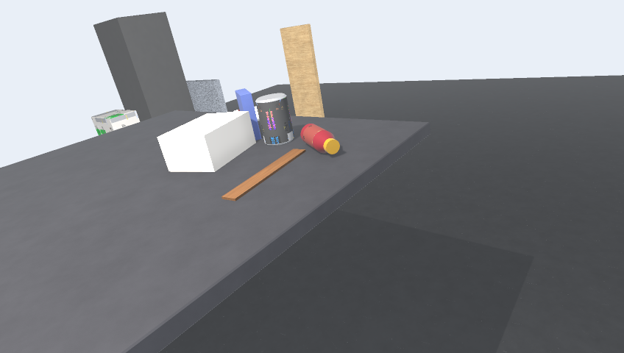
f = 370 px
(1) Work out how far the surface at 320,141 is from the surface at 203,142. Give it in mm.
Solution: 239 millimeters
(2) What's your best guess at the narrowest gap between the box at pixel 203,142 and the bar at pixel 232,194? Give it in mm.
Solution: 112 millimeters
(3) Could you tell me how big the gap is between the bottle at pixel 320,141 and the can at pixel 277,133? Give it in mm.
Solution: 50 millimeters
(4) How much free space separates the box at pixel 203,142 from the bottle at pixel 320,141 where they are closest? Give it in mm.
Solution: 140 millimeters
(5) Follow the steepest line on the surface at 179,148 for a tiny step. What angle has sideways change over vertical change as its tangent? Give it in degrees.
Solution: 0°
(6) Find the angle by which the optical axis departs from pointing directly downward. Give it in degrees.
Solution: 67°
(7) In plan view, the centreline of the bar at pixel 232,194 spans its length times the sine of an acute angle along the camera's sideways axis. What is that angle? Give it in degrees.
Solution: 35°
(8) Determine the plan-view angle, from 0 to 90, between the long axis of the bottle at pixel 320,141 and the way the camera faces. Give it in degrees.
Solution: 18°
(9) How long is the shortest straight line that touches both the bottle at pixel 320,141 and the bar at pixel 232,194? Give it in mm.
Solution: 13 millimeters
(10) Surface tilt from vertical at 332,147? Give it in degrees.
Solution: 0°
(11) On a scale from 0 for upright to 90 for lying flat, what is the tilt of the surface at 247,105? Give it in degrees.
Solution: 1°
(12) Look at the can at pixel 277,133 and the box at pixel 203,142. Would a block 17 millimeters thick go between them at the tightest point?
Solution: Yep
